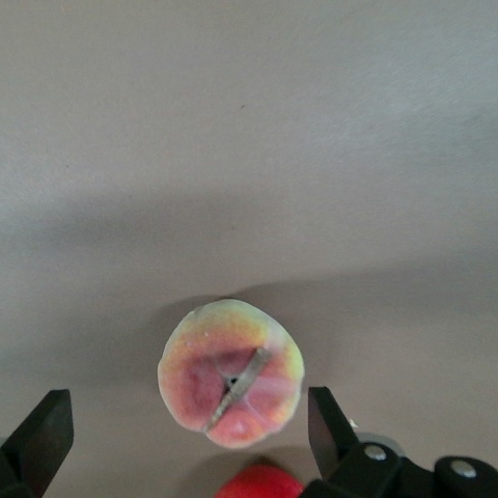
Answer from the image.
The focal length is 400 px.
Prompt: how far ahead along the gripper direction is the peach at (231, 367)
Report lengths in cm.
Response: 3.9 cm

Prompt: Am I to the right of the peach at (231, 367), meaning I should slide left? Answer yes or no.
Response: no

